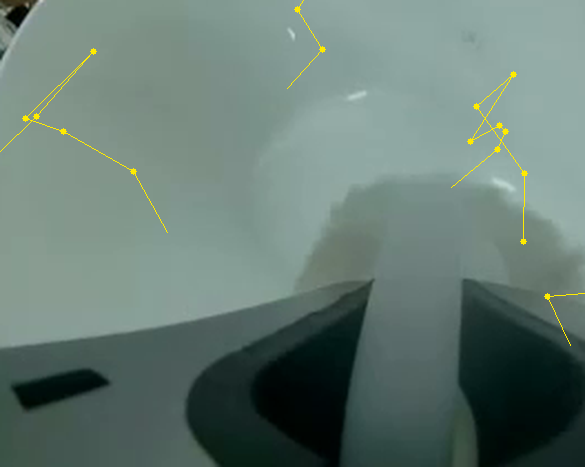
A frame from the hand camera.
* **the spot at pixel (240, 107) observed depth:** 0.70 m
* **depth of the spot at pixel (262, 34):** 0.65 m
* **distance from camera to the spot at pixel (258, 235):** 0.67 m
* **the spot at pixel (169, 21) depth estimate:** 0.64 m
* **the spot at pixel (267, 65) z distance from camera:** 0.67 m
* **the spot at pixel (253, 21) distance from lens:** 0.64 m
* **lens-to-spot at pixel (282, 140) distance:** 0.70 m
